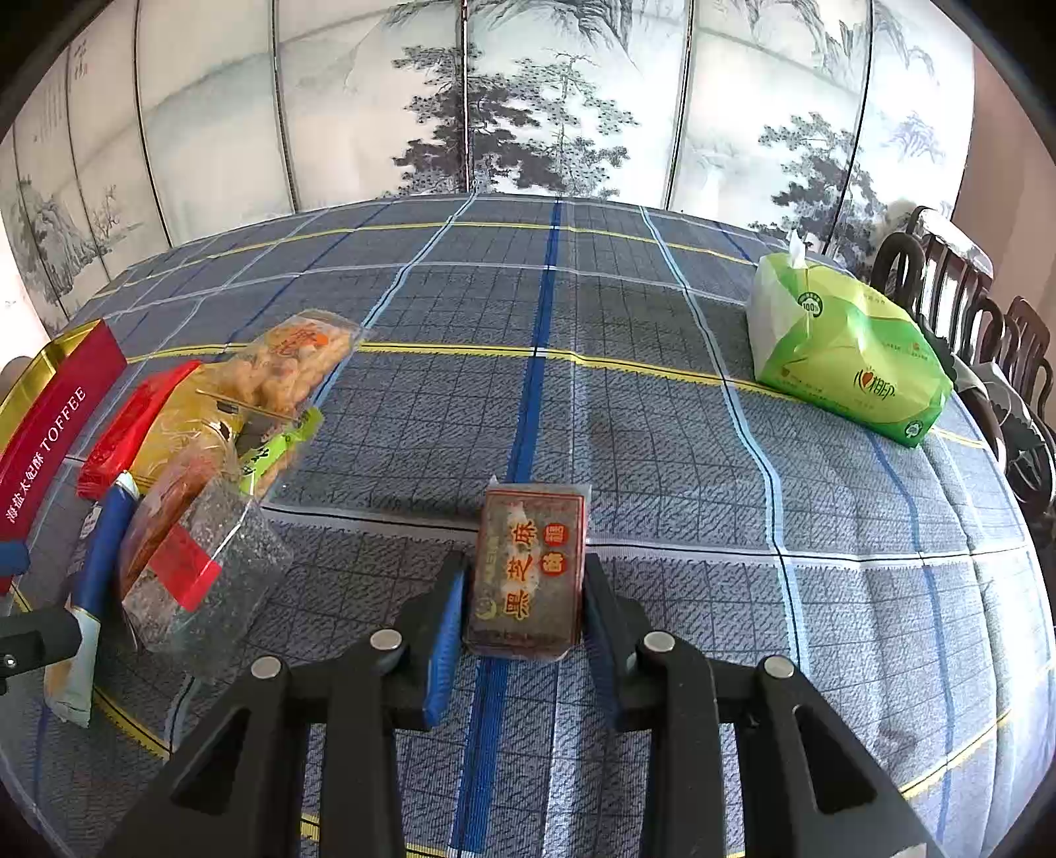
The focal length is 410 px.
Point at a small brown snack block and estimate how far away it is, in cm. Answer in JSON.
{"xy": [528, 568], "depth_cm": 10.5}
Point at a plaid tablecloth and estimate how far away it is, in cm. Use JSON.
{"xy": [594, 330], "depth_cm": 22.3}
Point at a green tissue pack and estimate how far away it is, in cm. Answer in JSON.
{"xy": [845, 357], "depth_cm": 16.0}
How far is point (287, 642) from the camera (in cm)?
10.8
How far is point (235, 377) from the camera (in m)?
0.139
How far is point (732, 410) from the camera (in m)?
0.183
